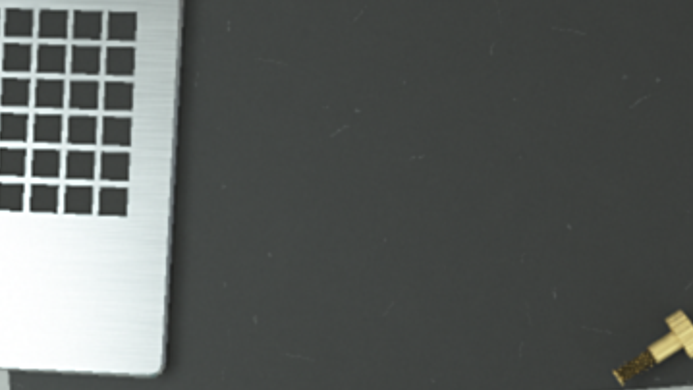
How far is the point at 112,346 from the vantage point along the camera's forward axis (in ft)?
4.16

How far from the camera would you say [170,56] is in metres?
1.27

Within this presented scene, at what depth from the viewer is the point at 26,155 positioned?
1.27 m

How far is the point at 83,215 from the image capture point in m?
1.27

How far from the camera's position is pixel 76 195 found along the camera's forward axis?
1.27m
